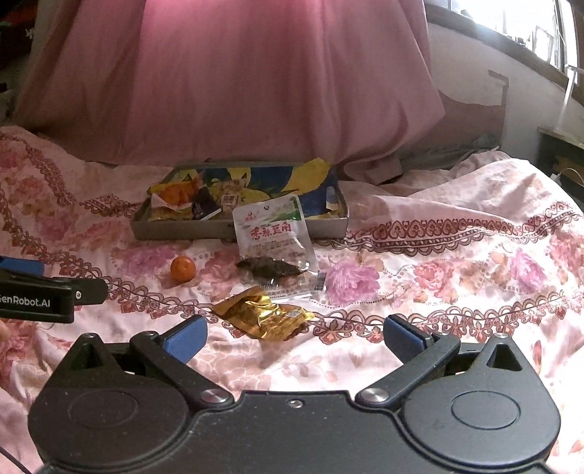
Please tell me the depth of the gold wrapper at pixel [266, 315] as seen from the camera. In inches, please.
about 11.4 inches
Is the distance from the camera to pixel [206, 288] greater than the distance to the shallow grey tray at pixel [182, 230]? Write 1 for yes and 0 for no.
0
what is distance of pixel [145, 251] to the camera
In inches, please.
about 14.9 inches
Which of pixel [172, 270] or pixel [310, 71] is the shorter distance from the camera?
pixel [172, 270]
Say the depth of pixel [104, 190]. In inches, please.
about 21.5 inches
Which object has the greater depth, pixel [112, 264] or pixel [363, 44]?
pixel [363, 44]
How far from the gold wrapper at pixel [266, 315] is the shallow grey tray at pixel [182, 230] in inches?
about 8.4 inches
